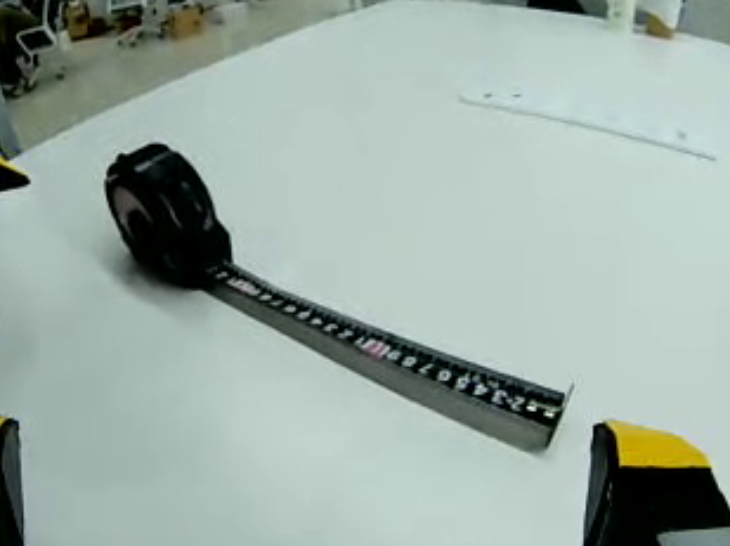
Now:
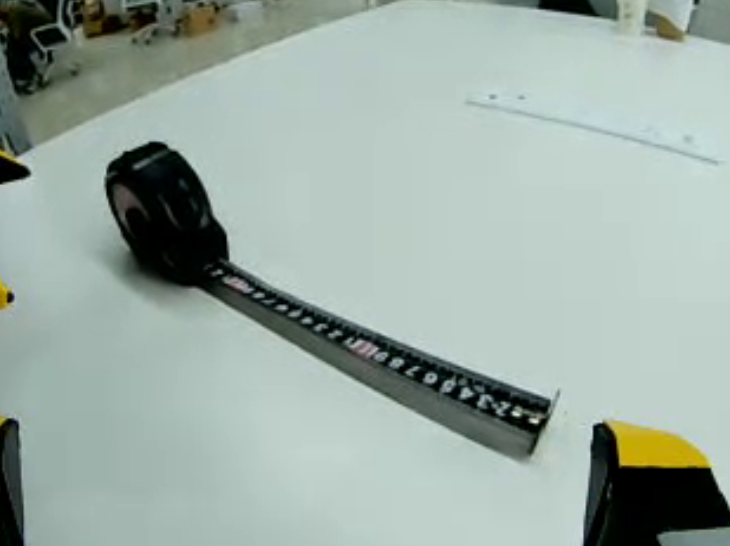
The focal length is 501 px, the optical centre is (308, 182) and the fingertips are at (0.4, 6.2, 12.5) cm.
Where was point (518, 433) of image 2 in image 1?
[534, 427]
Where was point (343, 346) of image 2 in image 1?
[354, 346]
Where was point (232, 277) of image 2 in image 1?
[237, 280]
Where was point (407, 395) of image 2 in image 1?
[420, 393]
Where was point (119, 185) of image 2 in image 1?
[120, 188]
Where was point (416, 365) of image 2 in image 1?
[430, 363]
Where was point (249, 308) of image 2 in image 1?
[255, 309]
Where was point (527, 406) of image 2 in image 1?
[542, 400]
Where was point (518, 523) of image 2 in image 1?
[529, 519]
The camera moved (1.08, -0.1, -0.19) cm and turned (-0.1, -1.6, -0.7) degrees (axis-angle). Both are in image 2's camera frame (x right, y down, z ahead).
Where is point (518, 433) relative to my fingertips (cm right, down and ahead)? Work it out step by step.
Same point in image 1: (534, 427)
Lens distortion: too large to triangulate
Depth: about 18.8 cm
Right of the camera: about 9.3 cm
Down from the camera: about 11.1 cm
Offset = (right, down, depth) - fingertips = (9.3, 11.1, 18.8) - (0.4, 6.2, 12.5) = (8.9, 4.9, 6.3) cm
Between the fingers? no
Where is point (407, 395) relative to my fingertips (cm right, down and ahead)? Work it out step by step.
Same point in image 1: (420, 393)
Lens distortion: large, but it mostly cancels out here
Corrected for the turn = (420, 393) rotated by (0.1, 1.6, 0.7) degrees = (432, 395)
Shift in x = 432 - 407 = 25 px
Pixels from centre = 432 - 308 = 124 px
Depth = (focal length * move right - pixels from centre * move ahead) / shift = (501 * 1.08 - 124 * (-0.19)) / 25 = (541.08 - (-23.56)) / 25 = 564.64 / 25 = 22.6 cm
Right of the camera: about 4.9 cm
Down from the camera: about 10.4 cm
Offset = (right, down, depth) - fingertips = (4.9, 10.4, 22.6) - (0.4, 6.2, 12.5) = (4.5, 4.2, 10.1) cm
Between the fingers? no
